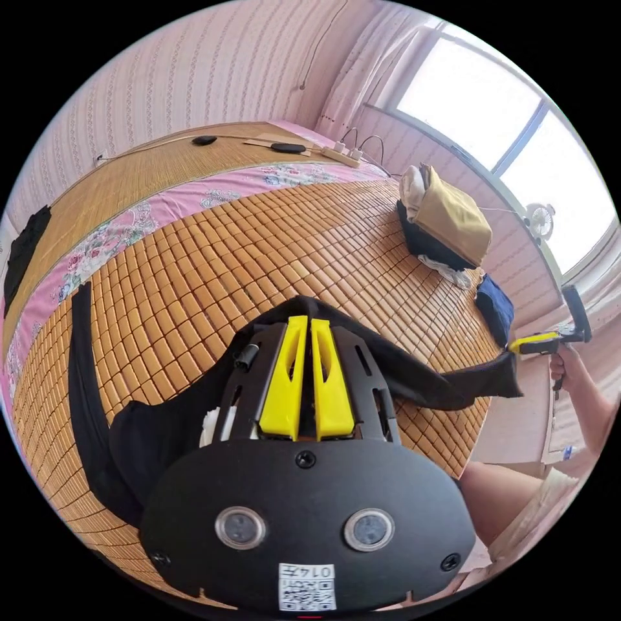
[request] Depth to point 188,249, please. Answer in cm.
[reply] ~26.2 cm
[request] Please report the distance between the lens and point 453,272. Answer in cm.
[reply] ~45.3 cm
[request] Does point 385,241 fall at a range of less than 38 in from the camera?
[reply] Yes
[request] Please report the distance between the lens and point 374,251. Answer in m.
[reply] ~0.393 m
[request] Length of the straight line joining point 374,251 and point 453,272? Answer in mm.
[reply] ~296 mm
